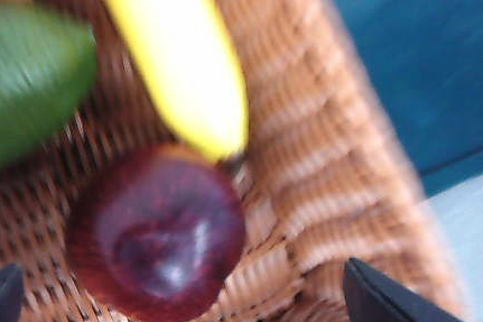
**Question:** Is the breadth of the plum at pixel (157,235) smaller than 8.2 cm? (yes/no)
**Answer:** yes

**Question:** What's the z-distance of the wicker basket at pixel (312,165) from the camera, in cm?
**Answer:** 20.1

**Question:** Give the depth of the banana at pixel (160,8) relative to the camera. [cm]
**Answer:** 19.4

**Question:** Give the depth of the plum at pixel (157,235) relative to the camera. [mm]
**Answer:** 161

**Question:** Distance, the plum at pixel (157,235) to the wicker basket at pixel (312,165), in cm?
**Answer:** 7.4

